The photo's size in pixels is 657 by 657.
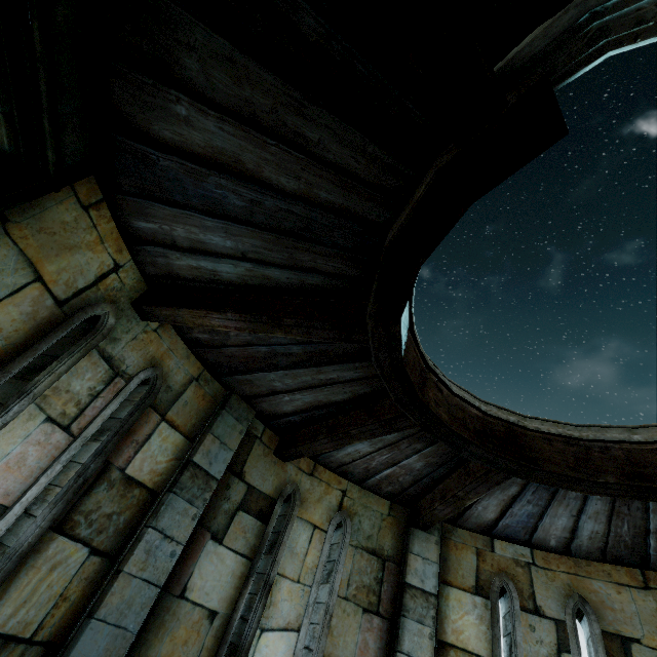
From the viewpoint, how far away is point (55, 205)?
8.41ft

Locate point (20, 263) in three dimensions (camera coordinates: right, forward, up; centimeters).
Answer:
(-227, 242, 48)

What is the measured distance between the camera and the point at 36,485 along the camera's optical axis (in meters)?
2.68

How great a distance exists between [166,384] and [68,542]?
162 cm

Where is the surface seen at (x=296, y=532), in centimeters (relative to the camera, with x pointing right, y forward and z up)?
(-46, 463, -287)

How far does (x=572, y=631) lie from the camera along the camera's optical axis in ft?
13.9

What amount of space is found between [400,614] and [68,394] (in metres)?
4.85

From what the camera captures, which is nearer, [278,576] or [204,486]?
[204,486]

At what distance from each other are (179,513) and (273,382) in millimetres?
1737

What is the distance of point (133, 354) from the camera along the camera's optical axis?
11.5 feet

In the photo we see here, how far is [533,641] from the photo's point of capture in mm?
4293

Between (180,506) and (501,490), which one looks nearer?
(180,506)

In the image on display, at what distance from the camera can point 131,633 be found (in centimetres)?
304

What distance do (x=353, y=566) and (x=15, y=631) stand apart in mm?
3674

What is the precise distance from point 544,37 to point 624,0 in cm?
24

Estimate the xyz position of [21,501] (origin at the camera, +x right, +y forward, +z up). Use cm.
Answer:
(-243, 259, -136)

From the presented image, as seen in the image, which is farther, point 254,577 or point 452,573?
point 452,573

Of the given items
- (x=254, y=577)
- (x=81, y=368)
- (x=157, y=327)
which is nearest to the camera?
(x=81, y=368)

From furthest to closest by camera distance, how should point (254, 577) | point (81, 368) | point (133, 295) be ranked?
point (254, 577), point (133, 295), point (81, 368)

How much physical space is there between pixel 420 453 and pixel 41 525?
3822 millimetres

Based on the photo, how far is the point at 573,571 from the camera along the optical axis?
4.70 meters

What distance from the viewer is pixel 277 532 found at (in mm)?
4602

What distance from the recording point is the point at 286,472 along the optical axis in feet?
16.2
